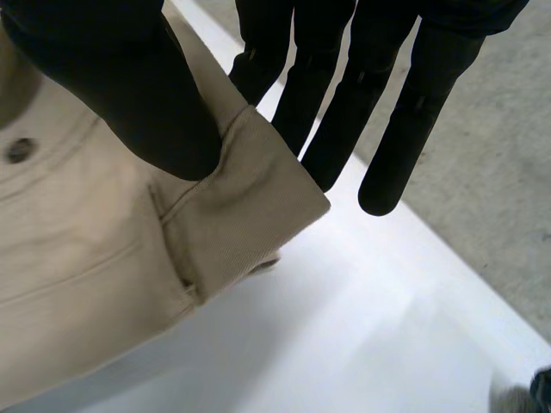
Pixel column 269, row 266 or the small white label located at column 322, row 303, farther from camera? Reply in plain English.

I can't spot any small white label.

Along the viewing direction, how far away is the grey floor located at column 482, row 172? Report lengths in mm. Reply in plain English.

The grey floor located at column 482, row 172 sits about 491 mm away.

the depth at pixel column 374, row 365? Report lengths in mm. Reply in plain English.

Approximately 269 mm.

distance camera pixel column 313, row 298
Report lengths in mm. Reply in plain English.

285 mm, roughly.

